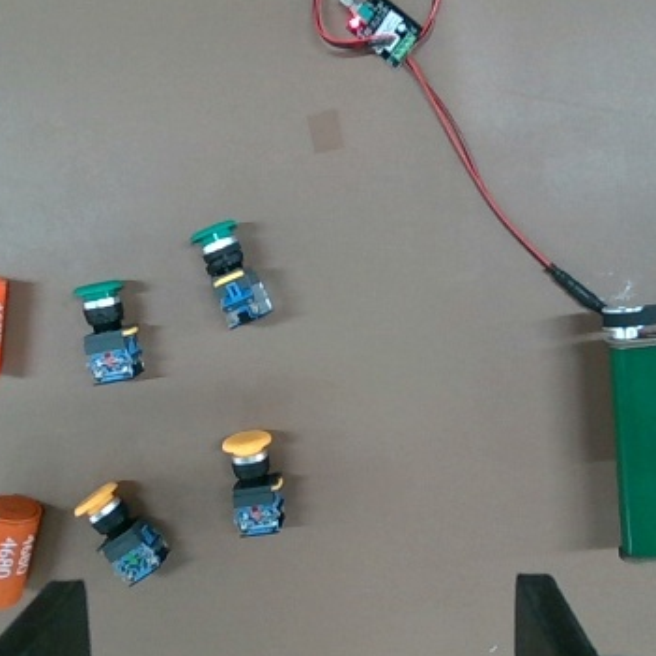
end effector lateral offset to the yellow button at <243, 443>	Left: 7.4 cm.
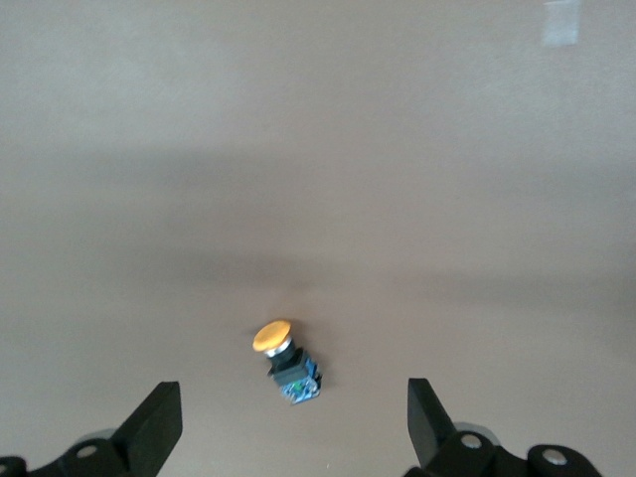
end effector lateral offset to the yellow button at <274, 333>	Left: 3.4 cm.
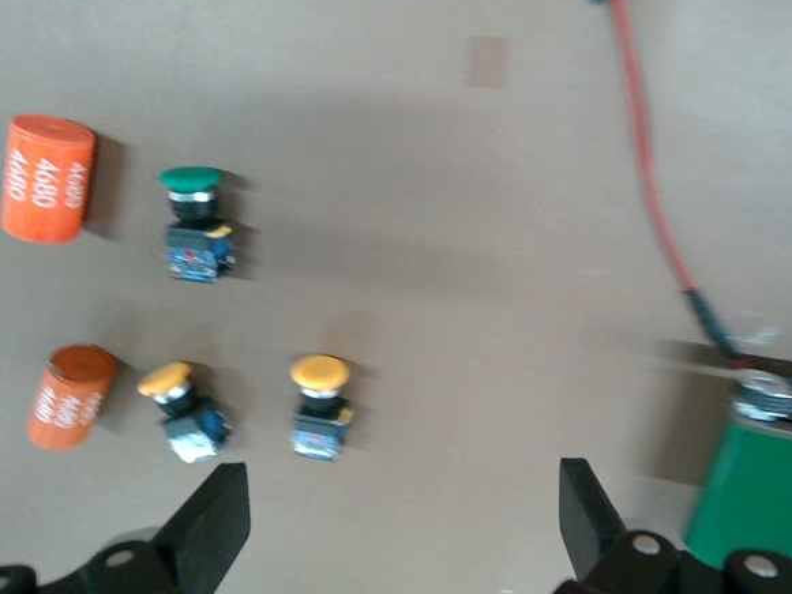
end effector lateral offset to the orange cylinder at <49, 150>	Left: 25.2 cm.
